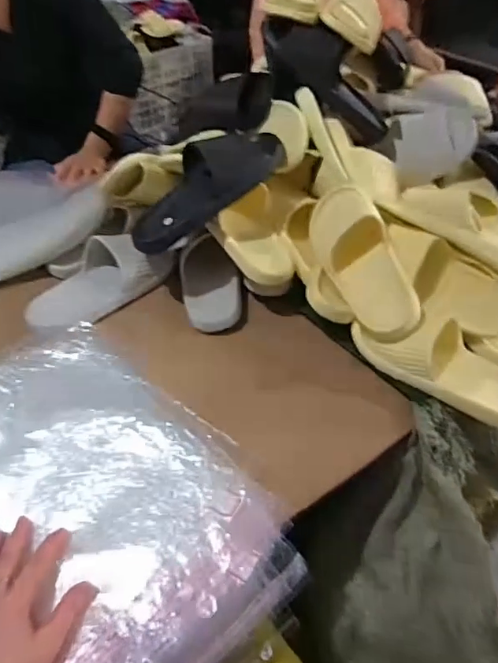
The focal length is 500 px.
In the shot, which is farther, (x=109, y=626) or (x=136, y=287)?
(x=136, y=287)

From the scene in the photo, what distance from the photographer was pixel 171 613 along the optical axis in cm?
47.6

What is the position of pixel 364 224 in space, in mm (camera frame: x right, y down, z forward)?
(161, -149, 703)

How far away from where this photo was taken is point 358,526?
66.4 centimetres

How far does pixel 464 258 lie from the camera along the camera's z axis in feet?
2.390

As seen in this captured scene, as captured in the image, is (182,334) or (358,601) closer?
(358,601)

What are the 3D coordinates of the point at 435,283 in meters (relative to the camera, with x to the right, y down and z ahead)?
(0.275, -0.071, 0.744)

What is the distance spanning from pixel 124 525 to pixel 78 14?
1.256 m

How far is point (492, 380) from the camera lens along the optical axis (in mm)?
668

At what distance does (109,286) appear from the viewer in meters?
0.822

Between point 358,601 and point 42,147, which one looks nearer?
point 358,601

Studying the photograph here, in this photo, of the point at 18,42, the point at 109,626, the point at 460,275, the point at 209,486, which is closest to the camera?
the point at 109,626

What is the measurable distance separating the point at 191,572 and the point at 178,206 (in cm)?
51.5

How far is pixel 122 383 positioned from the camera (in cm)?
64.0

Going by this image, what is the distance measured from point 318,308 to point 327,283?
3.8 cm

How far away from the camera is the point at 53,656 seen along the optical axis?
0.443 m

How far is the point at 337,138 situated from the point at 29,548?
74.0cm

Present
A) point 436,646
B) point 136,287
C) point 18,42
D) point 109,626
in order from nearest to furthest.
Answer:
point 109,626 < point 436,646 < point 136,287 < point 18,42

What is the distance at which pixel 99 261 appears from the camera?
2.725 feet

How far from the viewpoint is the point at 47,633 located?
0.452m

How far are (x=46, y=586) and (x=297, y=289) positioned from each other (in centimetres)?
53.2

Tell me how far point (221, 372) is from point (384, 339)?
0.295 metres

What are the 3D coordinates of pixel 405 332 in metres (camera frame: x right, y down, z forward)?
(0.213, 0.002, 0.686)
